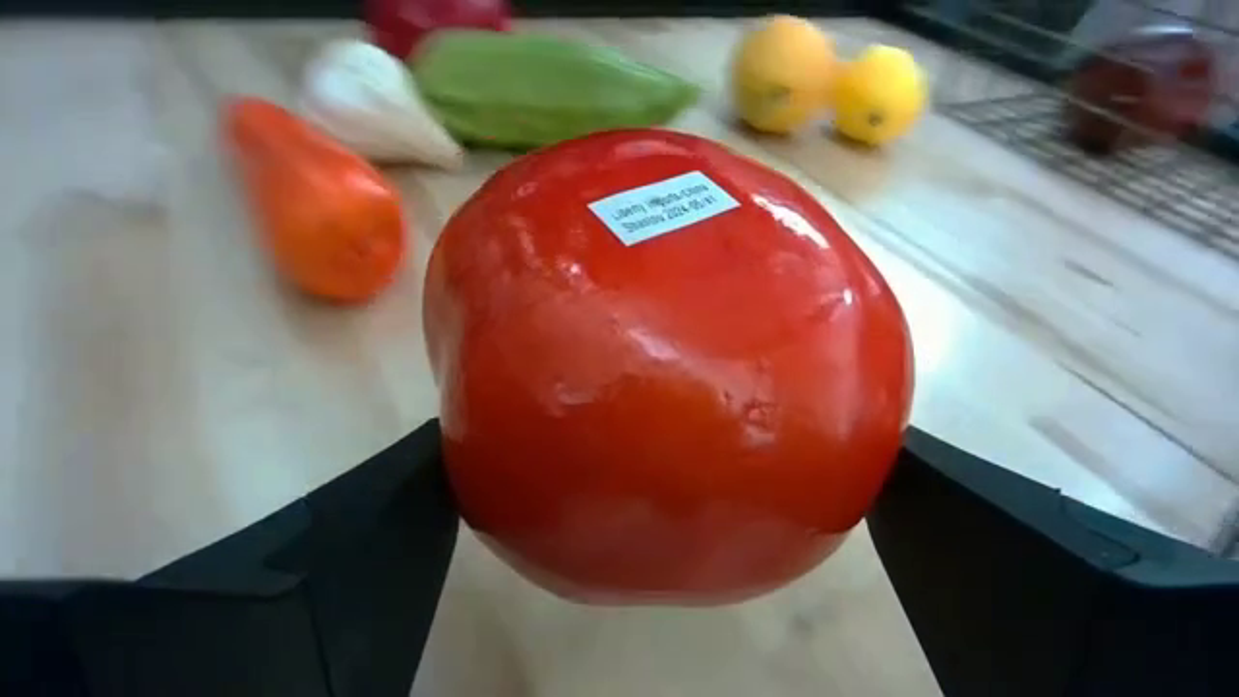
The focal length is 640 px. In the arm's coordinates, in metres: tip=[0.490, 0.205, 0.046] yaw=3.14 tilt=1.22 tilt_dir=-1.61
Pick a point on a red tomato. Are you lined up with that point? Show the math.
Red tomato: pixel (666, 359)
Where the gripper would land if it went straight down: (678, 451)
Gap right in the picture ≈ -0.008 m
Gap up in the picture ≈ -0.014 m, ignoring height (the point only appears above the landing spot because of the viewpoint)
Picture right, in the arm's axes = (cos(yaw), sin(yaw)) = (cos(3.14), sin(3.14)) = (-1.000, 0.002)
Picture up, in the arm's axes = (-sin(yaw), cos(yaw)) = (-0.002, -1.000)
Move = gap right * picture right + gap up * picture up = -0.008 * (-1.000, 0.002) + (-0.014) * (-0.002, -1.000) = (0.008, 0.014) m
New position = tip + move = (0.490, 0.205) + (0.008, 0.014) = (0.498, 0.219) m
Length of the move = sqrt(0.008^2 + 0.014^2) = 0.016 m
Lined up (within 0.02 m)? 0.016 < 0.02, so yes
